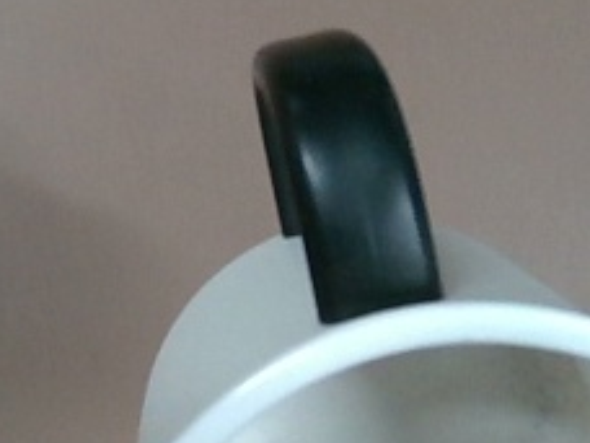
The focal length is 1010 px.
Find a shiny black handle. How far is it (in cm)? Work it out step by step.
Position in the image: (348, 172)
Edges: (313, 33), (375, 311)
Size in pixels = √((375 - 313)² + (311 - 33)²) = 285 px
Real size ≈ 3.8 cm
Depth = focal length × real size / size in pixels = 1010 × 3.8 / 285 = 13.5 cm
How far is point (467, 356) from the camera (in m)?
0.19
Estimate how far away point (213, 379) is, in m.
0.13
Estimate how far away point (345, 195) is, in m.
0.12
